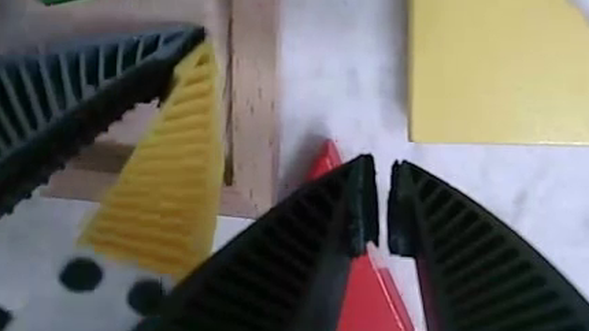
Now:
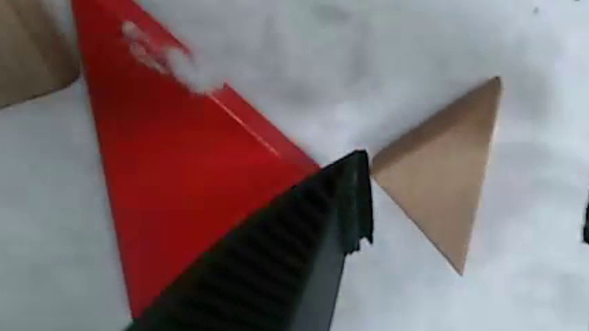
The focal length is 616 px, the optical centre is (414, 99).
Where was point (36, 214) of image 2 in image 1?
hidden
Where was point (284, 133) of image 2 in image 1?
[399, 283]
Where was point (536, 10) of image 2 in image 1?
out of view
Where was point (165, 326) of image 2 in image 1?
on the gripper
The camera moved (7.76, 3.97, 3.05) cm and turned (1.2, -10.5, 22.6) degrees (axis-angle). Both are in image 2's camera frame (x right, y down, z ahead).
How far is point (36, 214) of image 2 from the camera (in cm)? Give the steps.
Same point in image 1: hidden, so can't triangulate
Depth by eye ≈ 15.2 cm
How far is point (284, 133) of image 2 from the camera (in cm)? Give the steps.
Same point in image 1: (399, 283)
Lens distortion: small
Corrected for the turn = (399, 283) rotated by (-1.2, 10.5, -22.6) degrees = (587, 270)
Disparity in x = 587 - 284 = 303 px
Pixels from centre = 587 - 414 = 173 px
Depth = (focal length × move right - pixels from centre × move ahead) / disparity = (616 × 7.76 - 173 × 3.05) / 303 = (4780.16 - 527.65) / 303 = 4252.51 / 303 = 14.0 cm
